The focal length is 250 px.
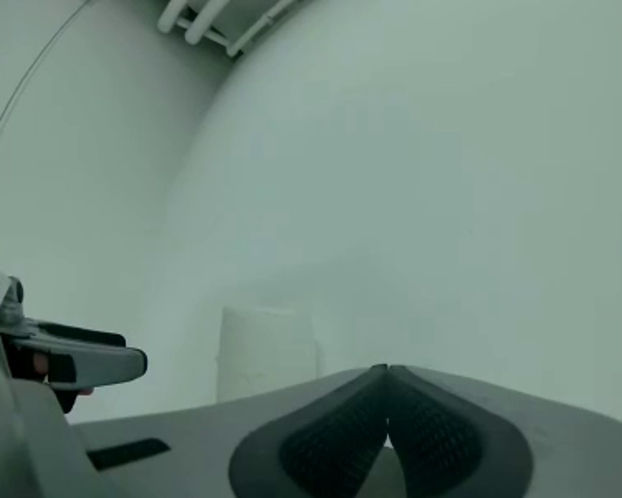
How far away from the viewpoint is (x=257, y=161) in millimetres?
488

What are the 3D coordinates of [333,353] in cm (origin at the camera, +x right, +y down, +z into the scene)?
(1.7, 9.4, 21.9)

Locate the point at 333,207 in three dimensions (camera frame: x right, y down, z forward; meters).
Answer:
(0.024, -0.047, 0.281)

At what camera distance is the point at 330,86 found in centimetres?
40.0

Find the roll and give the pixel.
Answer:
[265, 353]

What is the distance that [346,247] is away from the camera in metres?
0.247

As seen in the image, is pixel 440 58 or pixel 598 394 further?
pixel 440 58

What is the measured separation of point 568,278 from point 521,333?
0.154ft

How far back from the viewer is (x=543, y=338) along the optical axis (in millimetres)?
105

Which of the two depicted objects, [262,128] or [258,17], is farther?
[258,17]

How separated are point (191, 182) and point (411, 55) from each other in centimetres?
80.6

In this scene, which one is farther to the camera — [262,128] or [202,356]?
[262,128]

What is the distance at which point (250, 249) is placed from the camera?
15.17 inches

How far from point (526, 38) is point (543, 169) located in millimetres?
190

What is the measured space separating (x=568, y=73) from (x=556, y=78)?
1.4 cm

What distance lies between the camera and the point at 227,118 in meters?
0.856

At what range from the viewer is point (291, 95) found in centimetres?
50.7

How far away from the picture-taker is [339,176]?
291mm
